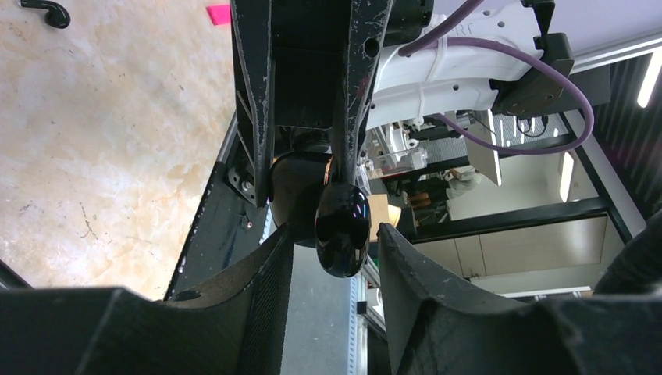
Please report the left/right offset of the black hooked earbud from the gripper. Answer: Left by 22.3 centimeters.
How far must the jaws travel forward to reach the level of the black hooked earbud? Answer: Around 19.4 centimeters.
